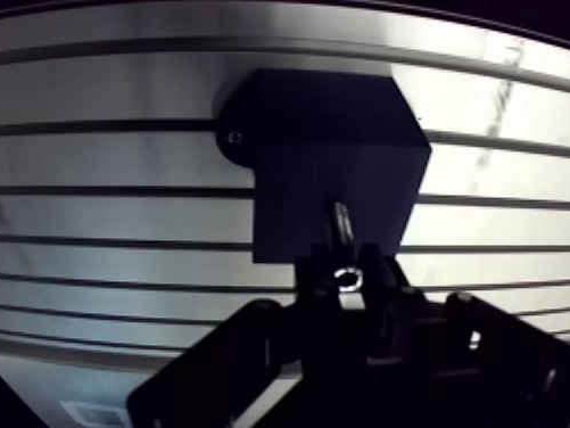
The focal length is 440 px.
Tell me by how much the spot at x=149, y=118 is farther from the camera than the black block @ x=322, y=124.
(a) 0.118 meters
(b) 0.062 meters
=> b
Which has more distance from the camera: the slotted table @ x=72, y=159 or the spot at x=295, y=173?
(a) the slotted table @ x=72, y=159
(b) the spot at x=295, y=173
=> a
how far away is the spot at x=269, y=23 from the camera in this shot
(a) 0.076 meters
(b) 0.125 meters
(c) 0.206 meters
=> c
